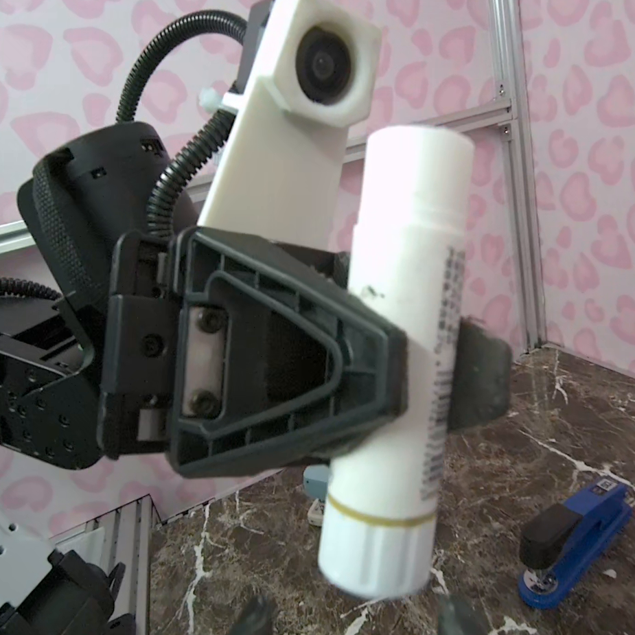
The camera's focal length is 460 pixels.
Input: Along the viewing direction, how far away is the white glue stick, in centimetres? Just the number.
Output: 9.2
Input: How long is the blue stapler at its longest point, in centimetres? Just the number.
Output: 14.3
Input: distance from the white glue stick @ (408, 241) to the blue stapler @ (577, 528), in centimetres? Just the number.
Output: 42.8
